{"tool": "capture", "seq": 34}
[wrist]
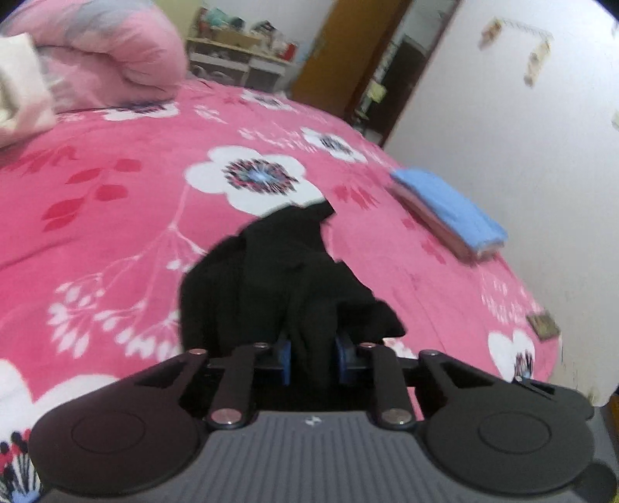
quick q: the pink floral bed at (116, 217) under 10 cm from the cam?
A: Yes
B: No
B
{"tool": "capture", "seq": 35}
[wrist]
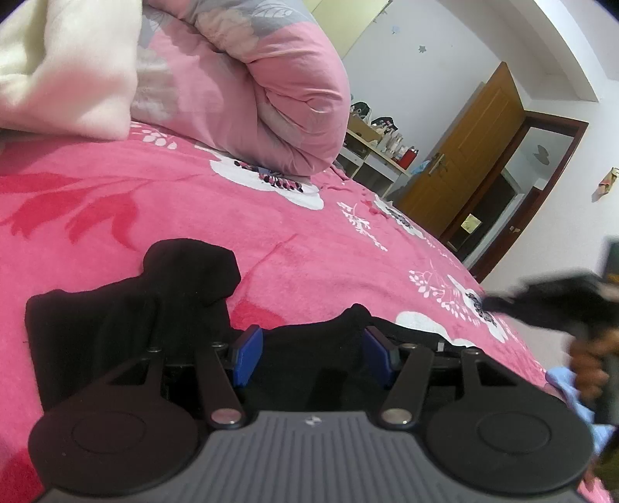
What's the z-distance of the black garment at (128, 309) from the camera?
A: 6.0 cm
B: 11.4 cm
B
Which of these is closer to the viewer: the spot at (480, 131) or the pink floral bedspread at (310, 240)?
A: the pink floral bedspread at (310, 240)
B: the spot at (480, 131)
A
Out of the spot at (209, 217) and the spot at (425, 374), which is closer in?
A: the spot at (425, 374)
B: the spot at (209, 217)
A
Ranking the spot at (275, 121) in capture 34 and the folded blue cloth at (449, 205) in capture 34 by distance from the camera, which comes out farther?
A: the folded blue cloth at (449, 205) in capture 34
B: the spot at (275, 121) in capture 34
B
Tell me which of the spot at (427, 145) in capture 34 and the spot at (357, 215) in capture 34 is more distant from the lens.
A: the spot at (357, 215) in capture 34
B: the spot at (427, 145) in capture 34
B
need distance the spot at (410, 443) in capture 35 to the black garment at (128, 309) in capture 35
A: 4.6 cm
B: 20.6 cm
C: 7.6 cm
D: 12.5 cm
D
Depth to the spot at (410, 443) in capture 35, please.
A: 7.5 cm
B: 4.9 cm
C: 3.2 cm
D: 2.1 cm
B
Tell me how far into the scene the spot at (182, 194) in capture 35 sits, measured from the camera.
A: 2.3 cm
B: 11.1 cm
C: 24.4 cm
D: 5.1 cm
C
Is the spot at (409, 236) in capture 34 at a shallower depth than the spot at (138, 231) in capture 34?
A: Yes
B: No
B
